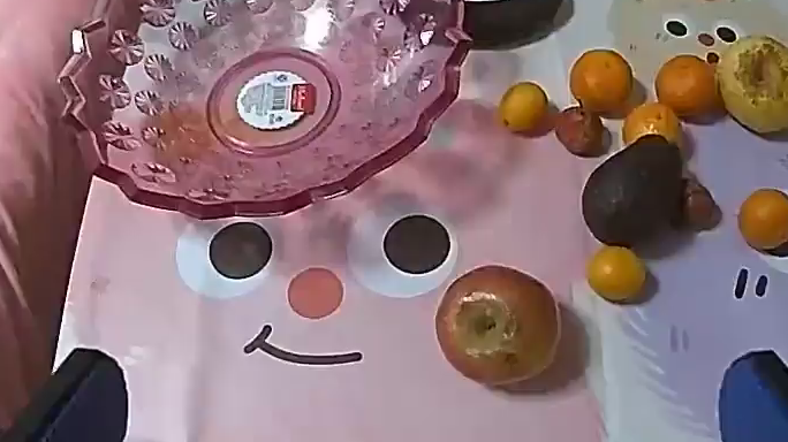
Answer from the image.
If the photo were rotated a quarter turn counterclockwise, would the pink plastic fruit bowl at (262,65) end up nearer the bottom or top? Bottom
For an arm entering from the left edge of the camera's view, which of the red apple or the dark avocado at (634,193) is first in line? The red apple
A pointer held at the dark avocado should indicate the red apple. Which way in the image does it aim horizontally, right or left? Left
